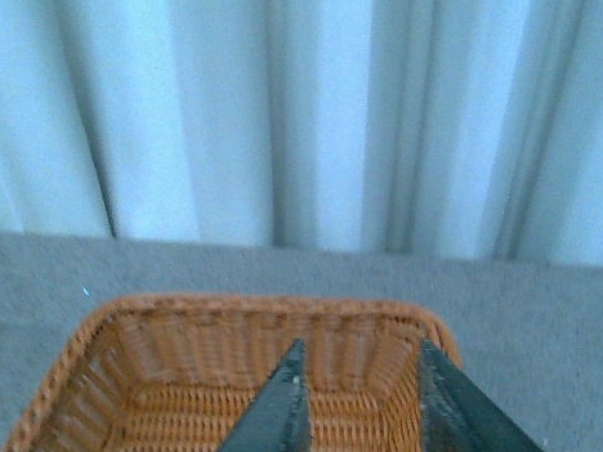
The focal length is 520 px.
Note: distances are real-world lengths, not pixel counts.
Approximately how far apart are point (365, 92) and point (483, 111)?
103 millimetres

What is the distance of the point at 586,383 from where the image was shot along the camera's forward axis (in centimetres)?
37.3

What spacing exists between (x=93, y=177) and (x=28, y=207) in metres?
0.081

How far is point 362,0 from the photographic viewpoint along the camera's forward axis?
1.268 ft

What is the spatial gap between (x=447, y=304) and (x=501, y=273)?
78 mm

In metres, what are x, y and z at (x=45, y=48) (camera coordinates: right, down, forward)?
(-0.215, -0.150, 0.435)

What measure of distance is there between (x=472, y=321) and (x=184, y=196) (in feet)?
0.957

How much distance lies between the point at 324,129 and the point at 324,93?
1.29 inches

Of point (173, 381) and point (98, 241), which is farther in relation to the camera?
point (98, 241)

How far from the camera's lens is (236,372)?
356mm

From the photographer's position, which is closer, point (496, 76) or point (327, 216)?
point (496, 76)

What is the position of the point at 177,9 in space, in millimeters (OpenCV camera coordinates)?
(-95, -166, 396)

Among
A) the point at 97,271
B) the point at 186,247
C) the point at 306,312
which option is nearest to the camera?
the point at 306,312

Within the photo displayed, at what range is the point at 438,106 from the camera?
1.508ft

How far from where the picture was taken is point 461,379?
84 millimetres

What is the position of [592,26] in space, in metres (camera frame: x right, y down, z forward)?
(0.237, -0.163, 0.415)

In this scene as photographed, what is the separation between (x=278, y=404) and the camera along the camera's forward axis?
0.078m

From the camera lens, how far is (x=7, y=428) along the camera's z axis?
0.346 metres

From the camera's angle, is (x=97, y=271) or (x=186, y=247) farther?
(x=186, y=247)

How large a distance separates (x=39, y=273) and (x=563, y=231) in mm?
514

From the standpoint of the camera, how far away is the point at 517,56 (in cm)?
39.7

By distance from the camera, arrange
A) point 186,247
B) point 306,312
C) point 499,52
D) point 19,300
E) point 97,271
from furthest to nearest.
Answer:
point 186,247 > point 97,271 > point 19,300 > point 499,52 > point 306,312

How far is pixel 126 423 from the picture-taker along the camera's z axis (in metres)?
0.331
